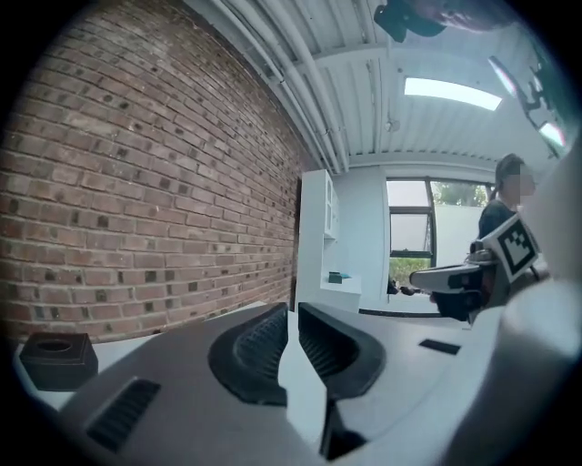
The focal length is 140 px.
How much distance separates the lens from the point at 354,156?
224.7 cm

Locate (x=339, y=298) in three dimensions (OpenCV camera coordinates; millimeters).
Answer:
(407, 553, 1082)

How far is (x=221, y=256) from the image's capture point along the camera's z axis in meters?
0.644

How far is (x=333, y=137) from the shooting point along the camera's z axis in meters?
1.576

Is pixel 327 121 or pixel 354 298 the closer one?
pixel 354 298

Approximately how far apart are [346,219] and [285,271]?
1561 millimetres

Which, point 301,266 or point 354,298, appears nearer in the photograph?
point 354,298

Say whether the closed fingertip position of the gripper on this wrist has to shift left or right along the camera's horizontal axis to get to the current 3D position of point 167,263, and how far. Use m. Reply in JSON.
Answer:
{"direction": "left", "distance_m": 0.488}

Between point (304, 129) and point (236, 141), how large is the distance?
3.919ft

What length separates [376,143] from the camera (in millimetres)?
1853

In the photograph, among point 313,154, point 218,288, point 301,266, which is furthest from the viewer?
point 313,154

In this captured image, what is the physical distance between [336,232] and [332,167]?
1.169m

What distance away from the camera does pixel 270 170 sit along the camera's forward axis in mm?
993

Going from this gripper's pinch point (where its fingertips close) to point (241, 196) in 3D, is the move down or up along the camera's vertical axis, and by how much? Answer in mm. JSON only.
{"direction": "up", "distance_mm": 276}

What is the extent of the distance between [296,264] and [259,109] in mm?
1442

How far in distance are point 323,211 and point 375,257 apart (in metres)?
1.453

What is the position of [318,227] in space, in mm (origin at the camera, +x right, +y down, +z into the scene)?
(242, -65, 1242)

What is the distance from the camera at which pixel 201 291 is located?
21.01 inches

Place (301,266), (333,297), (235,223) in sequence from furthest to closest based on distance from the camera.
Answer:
(301,266), (333,297), (235,223)

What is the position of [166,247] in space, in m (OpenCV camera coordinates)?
(-0.480, 0.050, 0.413)

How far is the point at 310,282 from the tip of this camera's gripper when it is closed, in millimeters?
1183

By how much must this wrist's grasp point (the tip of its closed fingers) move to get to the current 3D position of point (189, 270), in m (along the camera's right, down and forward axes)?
(-0.446, 0.103, 0.383)

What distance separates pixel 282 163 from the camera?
1.144 m

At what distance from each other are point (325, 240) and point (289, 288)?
91.9cm

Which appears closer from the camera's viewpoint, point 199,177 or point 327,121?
point 199,177

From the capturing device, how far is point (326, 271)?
1847mm

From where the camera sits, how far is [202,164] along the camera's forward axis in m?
0.525
